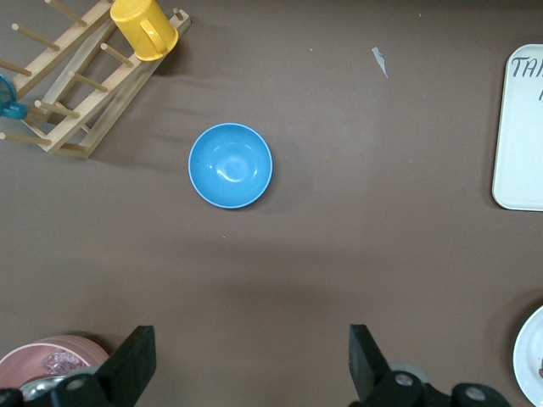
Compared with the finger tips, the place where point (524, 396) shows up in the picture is lower.
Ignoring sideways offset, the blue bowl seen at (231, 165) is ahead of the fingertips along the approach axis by 40 centimetres.
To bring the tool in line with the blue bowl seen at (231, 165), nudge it left.
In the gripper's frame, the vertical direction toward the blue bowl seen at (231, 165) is up.
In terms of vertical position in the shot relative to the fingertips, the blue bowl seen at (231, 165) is further up.
